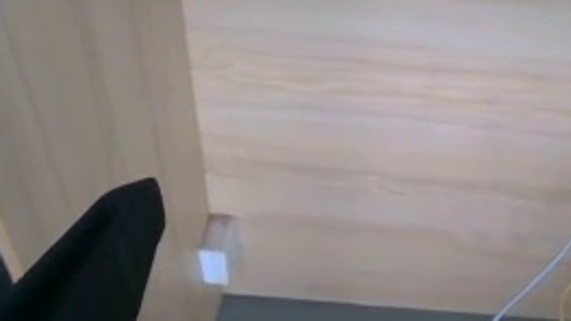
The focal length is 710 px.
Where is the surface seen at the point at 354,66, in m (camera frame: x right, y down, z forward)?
(0.096, -0.124, 0.978)

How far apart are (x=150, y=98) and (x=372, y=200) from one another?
1.355ft

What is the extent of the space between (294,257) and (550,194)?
0.44 metres

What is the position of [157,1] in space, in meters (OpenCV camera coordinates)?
(-0.141, -0.179, 0.870)

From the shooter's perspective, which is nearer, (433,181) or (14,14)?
(14,14)

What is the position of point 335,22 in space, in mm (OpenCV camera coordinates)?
(68, -174, 943)

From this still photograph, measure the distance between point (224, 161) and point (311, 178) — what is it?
0.13 m

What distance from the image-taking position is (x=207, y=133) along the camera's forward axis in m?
1.09

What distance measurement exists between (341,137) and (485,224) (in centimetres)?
28.2

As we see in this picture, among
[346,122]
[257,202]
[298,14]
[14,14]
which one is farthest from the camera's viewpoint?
[257,202]

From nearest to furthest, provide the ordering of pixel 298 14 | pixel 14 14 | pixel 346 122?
pixel 14 14 < pixel 298 14 < pixel 346 122

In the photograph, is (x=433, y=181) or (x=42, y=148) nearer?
(x=42, y=148)

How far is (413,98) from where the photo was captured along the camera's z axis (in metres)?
1.00

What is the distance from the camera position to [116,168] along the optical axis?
0.77 m

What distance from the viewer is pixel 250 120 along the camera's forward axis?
106.1 centimetres

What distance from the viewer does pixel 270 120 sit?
1.05 m

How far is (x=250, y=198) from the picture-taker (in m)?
1.16

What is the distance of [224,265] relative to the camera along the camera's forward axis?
1.14 m

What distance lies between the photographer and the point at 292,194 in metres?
1.14

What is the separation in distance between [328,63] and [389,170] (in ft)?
0.66

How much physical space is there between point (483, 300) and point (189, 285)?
519 mm

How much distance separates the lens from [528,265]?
3.839 ft

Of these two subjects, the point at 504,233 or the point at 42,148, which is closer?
the point at 42,148
